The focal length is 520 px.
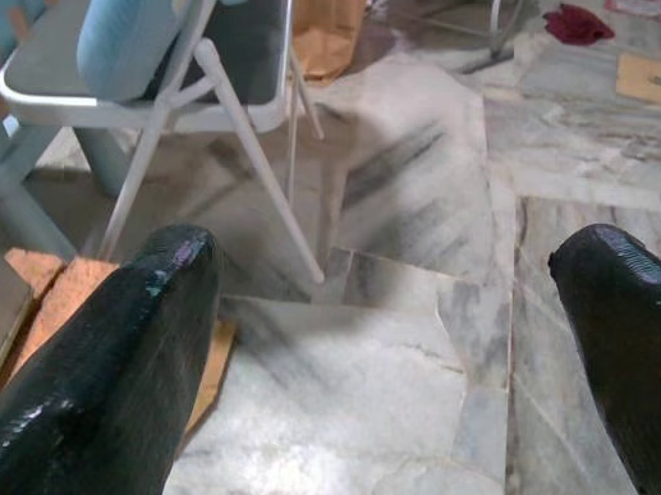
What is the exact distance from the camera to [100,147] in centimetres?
101.1

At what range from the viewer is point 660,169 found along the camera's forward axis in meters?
1.146

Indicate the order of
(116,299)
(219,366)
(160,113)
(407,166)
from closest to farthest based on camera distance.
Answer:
(116,299) < (160,113) < (219,366) < (407,166)

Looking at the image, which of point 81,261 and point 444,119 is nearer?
point 81,261

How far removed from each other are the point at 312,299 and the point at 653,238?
70.3cm

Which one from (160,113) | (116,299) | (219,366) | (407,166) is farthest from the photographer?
(407,166)

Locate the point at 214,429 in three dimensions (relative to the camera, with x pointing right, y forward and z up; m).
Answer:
(-0.180, 0.825, -0.282)

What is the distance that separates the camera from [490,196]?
3.612ft

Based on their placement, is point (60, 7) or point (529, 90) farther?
point (529, 90)

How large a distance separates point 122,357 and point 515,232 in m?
1.056

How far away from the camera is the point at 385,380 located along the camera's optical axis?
0.862 metres

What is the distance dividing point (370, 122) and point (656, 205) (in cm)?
66.5

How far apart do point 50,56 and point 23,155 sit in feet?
0.568

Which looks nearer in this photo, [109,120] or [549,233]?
[109,120]

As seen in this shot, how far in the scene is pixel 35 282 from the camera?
747mm

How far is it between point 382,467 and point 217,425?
0.262 metres

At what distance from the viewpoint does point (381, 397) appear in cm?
84.7

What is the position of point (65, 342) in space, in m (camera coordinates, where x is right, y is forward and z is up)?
(-0.032, 0.064, -0.011)

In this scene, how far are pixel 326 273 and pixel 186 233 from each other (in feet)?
2.945

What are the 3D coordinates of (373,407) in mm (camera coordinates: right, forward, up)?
(70, 837, -255)

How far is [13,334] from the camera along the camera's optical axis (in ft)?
2.193

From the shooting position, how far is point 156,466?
0.241 feet

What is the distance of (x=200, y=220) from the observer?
3.523ft
